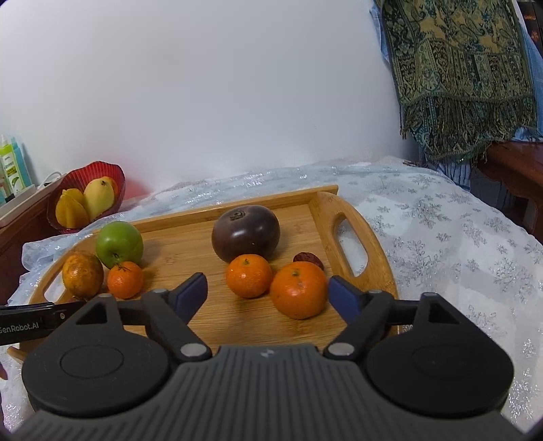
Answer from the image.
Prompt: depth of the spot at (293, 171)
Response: 500 mm.

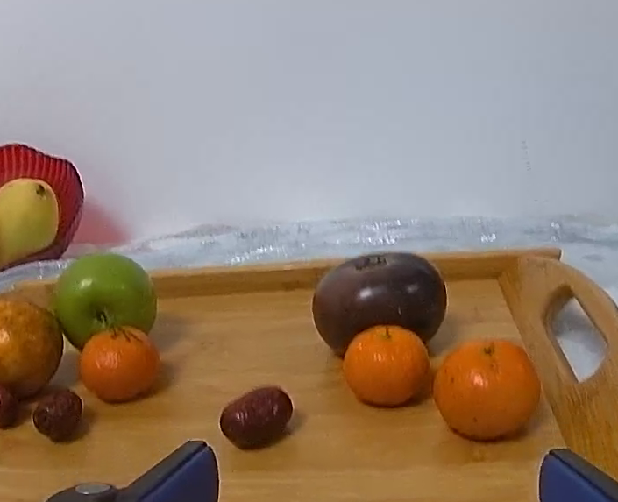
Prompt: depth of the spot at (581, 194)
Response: 712 mm.

